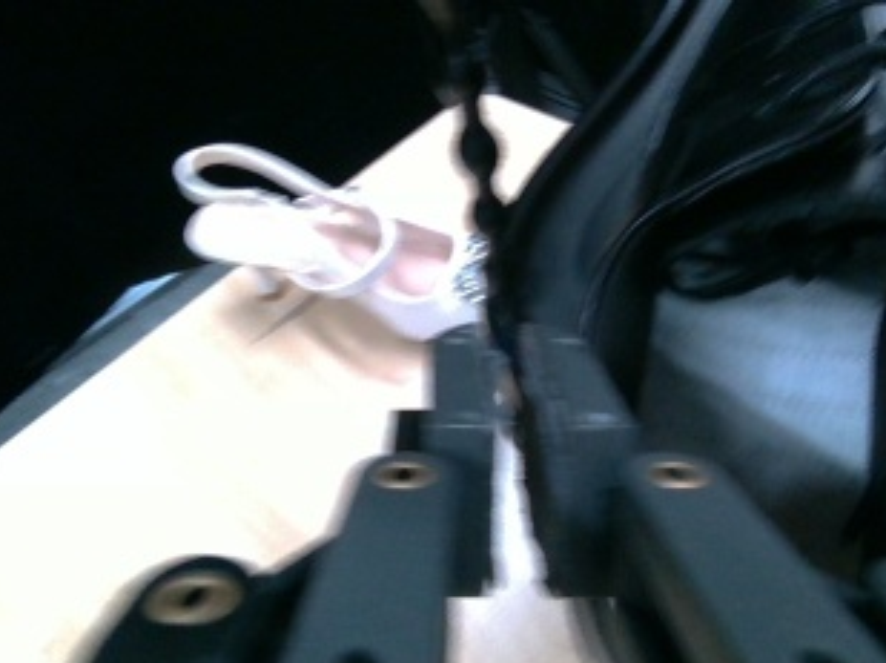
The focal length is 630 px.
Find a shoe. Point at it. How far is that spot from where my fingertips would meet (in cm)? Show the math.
Where the fingertips would meet: pixel (500, 380), depth ≈ 11.2 cm
Shoe: pixel (319, 236), depth ≈ 36.5 cm
Forward = object depth − fingertip depth = 36.5 − 11.2 = 25.3 cm
Right of the fingertips ≈ -8.6 cm
Down from the fingertips ≈ -6.9 cm
Total distance = √(forward² + right² + down²) = √(25.3² + (-8.6)² + (-6.9)²) = 27.6 cm
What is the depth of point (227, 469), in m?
0.35
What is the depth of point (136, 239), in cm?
109.8
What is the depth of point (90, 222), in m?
1.04
